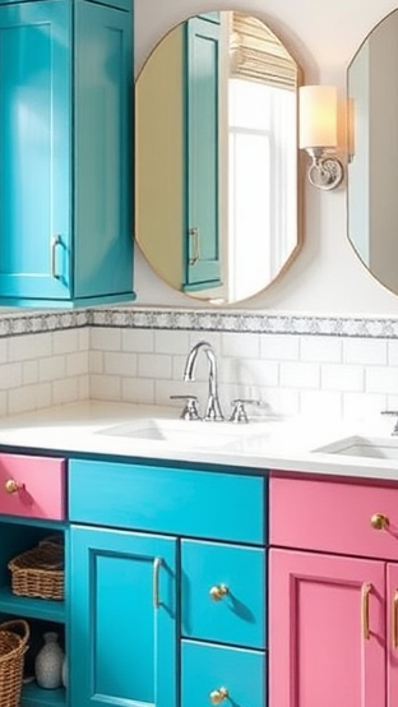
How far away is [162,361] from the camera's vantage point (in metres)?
4.14

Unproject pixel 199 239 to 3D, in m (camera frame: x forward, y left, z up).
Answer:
(3.95, 0.00, 0.35)

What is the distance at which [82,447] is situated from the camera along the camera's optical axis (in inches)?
139

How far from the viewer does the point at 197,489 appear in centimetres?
337

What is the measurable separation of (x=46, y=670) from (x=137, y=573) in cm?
48

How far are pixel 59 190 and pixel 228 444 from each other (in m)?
0.92

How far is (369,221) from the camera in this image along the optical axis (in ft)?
12.1

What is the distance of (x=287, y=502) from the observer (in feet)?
10.7

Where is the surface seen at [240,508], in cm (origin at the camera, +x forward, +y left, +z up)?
(331, -11, -39)

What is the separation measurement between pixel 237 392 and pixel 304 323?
1.04ft

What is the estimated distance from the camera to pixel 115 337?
4.25 m

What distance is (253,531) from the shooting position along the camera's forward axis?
3297 mm

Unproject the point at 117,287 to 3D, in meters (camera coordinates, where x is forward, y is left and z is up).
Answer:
(4.04, 0.25, 0.21)

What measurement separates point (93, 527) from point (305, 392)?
0.76 meters

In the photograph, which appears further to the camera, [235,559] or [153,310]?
[153,310]

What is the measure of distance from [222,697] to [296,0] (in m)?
1.98

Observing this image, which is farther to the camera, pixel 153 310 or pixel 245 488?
pixel 153 310

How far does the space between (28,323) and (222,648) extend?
4.18 feet

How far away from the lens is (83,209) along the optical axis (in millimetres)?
3808

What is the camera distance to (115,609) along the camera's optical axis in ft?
11.6
